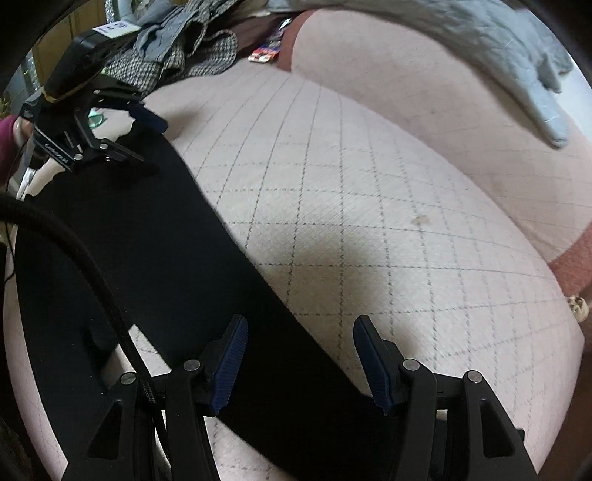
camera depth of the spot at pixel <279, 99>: 12 in.
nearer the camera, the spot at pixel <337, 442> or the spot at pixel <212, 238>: The spot at pixel <337, 442>.
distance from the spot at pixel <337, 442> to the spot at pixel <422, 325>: 4 in.
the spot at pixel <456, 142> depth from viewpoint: 8 in.
